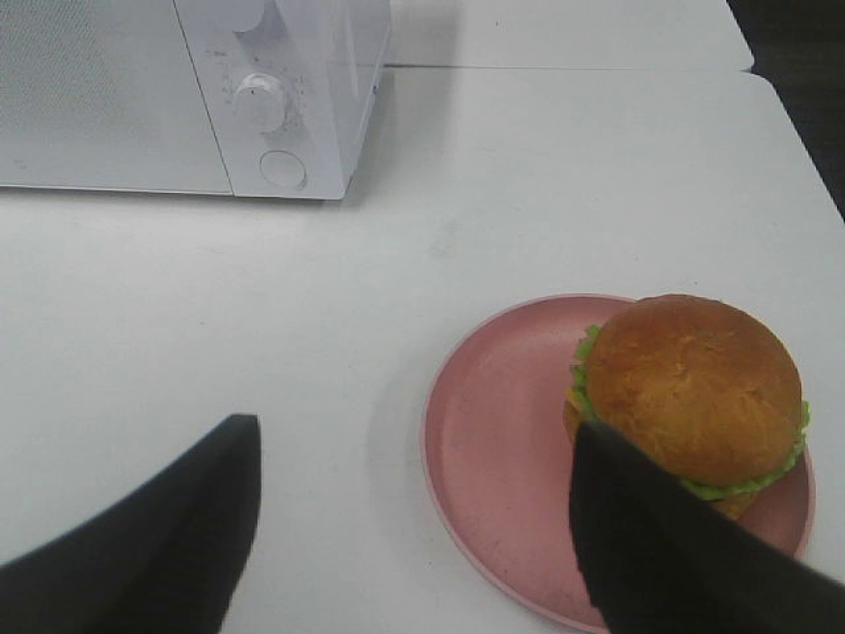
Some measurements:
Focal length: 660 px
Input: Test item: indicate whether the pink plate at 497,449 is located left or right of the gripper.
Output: right
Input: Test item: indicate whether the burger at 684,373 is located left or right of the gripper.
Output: right
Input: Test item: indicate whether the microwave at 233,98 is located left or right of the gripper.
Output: left
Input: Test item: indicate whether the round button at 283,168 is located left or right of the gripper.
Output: left
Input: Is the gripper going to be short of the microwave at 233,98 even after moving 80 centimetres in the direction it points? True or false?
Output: false
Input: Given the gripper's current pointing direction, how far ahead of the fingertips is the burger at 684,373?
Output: approximately 16.9 centimetres
